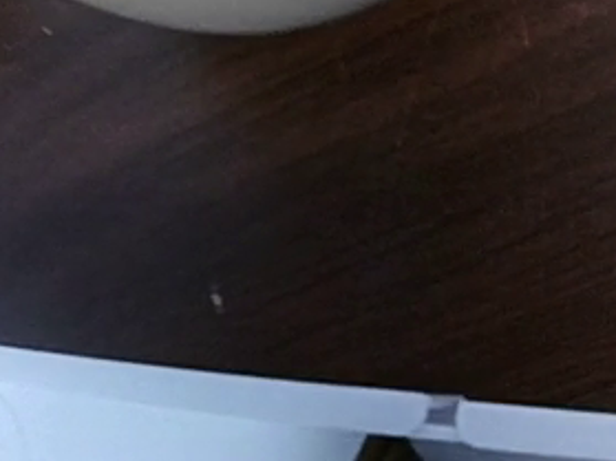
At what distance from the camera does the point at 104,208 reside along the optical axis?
160mm

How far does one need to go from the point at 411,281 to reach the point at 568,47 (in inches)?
2.13

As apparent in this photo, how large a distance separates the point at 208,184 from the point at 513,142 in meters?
0.061

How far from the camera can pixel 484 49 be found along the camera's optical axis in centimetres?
14.0

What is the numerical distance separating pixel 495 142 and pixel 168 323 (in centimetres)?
7.3

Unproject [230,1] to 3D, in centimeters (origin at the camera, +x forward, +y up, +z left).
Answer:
(10.6, 3.4, 1.1)

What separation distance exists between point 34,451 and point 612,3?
150 mm

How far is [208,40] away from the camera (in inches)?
6.35

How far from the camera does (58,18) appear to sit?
0.179 metres

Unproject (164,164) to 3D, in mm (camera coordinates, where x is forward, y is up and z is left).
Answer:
(157, 14, 30)

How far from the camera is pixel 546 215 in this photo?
12.9 cm

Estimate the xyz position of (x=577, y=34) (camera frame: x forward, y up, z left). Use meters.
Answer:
(0.135, 0.038, -0.051)

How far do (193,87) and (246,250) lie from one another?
0.040 meters

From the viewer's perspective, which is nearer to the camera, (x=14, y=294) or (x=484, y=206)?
(x=484, y=206)

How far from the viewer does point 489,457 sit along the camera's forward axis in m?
0.115

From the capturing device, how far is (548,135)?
13.2 centimetres

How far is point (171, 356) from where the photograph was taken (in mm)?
147

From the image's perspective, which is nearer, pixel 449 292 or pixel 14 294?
pixel 449 292

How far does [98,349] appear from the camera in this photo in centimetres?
15.2

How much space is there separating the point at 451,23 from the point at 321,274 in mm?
56

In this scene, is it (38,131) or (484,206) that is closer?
(484,206)
